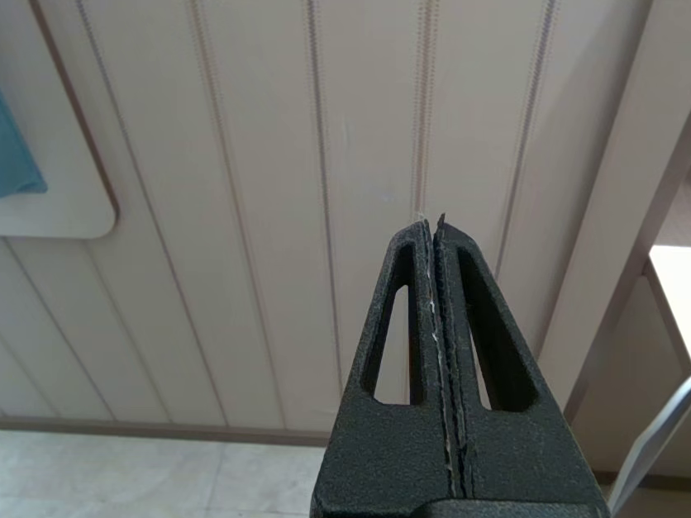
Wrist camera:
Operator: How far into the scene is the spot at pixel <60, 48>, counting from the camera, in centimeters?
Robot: 58.5 centimeters.
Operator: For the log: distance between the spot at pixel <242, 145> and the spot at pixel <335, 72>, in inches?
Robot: Roughly 5.7 inches in a straight line.
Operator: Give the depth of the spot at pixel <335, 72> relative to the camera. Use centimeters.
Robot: It's 56.7 centimeters away.
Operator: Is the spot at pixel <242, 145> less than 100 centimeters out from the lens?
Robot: yes
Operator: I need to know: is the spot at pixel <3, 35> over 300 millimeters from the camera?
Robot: yes
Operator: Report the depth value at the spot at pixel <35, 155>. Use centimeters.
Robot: It's roughly 66.4 centimeters from the lens.
